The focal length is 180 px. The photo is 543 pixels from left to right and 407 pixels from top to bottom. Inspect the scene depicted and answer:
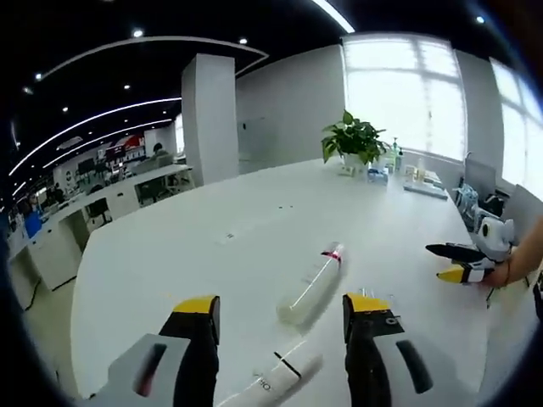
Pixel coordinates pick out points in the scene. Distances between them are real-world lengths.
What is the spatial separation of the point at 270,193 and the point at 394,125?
2.01 m

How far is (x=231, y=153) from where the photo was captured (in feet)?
8.54

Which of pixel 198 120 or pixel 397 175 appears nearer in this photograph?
pixel 397 175

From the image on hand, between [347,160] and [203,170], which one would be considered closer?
[347,160]

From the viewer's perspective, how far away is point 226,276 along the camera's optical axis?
11.78 inches

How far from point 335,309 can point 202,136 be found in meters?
2.60

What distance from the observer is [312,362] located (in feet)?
0.50

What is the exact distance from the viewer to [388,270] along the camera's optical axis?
27.7cm

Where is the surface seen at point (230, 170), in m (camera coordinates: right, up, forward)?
(-0.770, 0.687, 2.686)

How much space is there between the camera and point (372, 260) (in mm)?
309

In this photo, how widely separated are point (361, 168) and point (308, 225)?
638mm

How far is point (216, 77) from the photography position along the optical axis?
1953 millimetres

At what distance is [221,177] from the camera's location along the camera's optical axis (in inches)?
102.81

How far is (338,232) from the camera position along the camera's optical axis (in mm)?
415

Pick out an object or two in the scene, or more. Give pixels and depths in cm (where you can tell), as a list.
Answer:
- black band [288, 365]
- white bench [254, 229]: 45.4 cm
- red cap [336, 252]: 28.7 cm
- potted plant [353, 140]: 86.1 cm

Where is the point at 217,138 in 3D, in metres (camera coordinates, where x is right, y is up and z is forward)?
(-0.909, 1.118, 2.360)

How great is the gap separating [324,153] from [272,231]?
2.641 feet

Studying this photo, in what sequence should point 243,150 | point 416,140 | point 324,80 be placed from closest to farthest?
1. point 416,140
2. point 324,80
3. point 243,150
